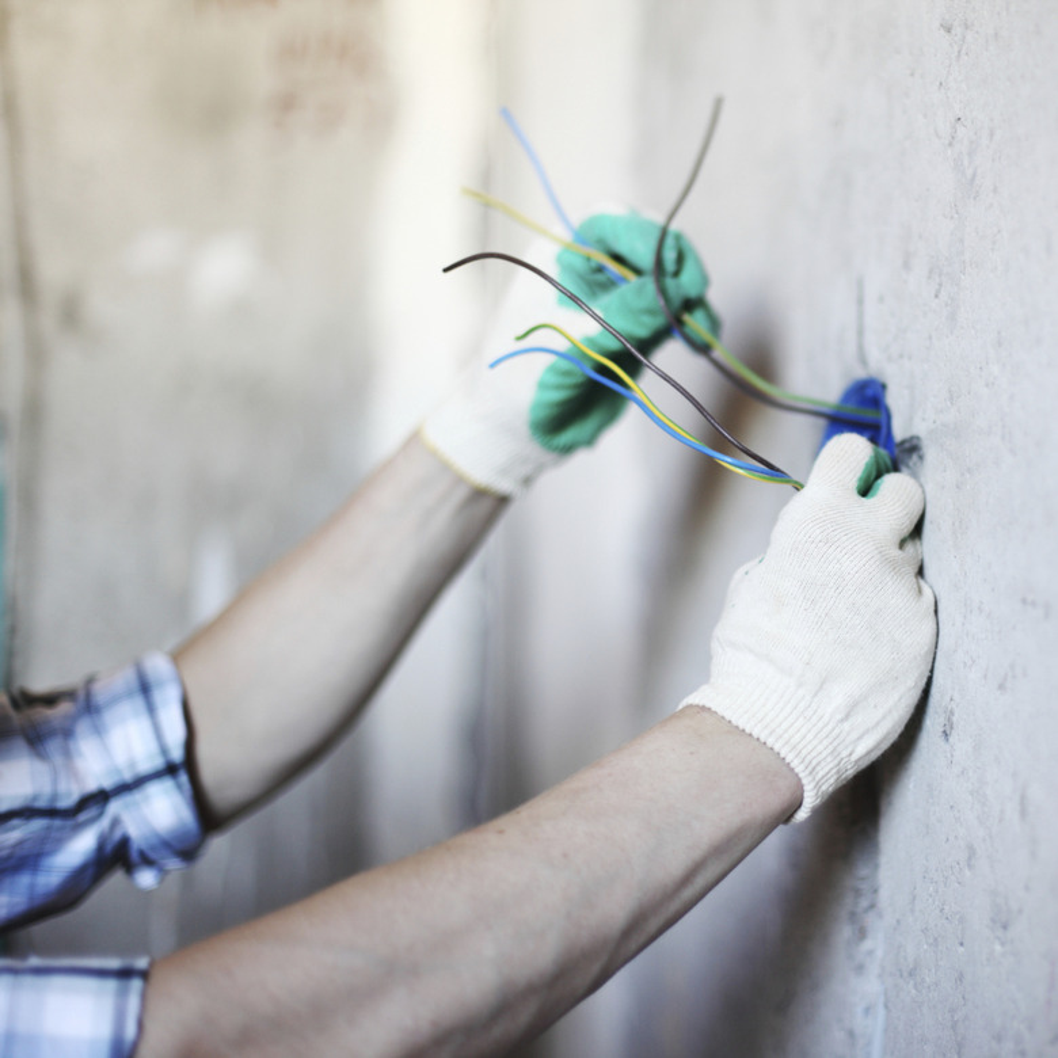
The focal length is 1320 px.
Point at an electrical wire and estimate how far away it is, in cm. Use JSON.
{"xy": [727, 358], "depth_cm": 75.3}
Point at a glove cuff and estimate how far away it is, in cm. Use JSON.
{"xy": [784, 733], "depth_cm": 59.0}
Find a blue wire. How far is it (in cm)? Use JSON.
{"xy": [640, 406], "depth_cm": 65.2}
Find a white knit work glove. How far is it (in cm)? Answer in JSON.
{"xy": [830, 624], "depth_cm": 59.4}
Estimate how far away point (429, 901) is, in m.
0.56
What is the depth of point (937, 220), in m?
0.61
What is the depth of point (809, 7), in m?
0.74
